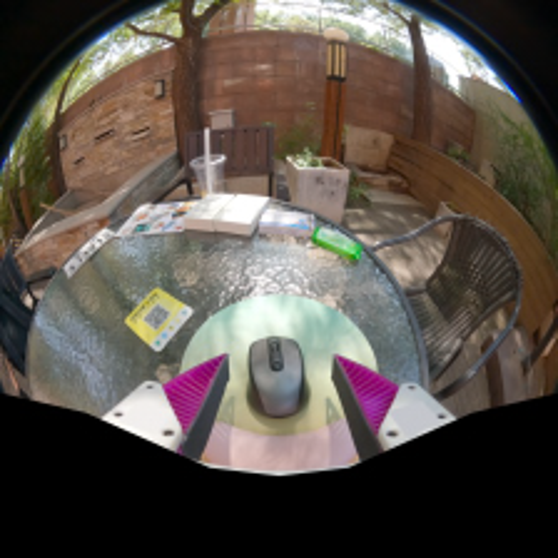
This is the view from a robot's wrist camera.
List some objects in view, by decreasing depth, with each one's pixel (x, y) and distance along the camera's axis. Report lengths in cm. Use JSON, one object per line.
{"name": "white planter", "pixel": [322, 190], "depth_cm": 158.1}
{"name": "wooden bench", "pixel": [250, 150], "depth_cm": 97.6}
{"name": "clear plastic cup", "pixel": [215, 160], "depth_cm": 45.4}
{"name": "green plastic package", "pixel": [325, 237], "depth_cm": 38.3}
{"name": "yellow QR code card", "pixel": [160, 315], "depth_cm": 27.6}
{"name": "round mouse pad", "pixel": [322, 332], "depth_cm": 26.4}
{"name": "gray computer mouse", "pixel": [275, 362], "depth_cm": 19.7}

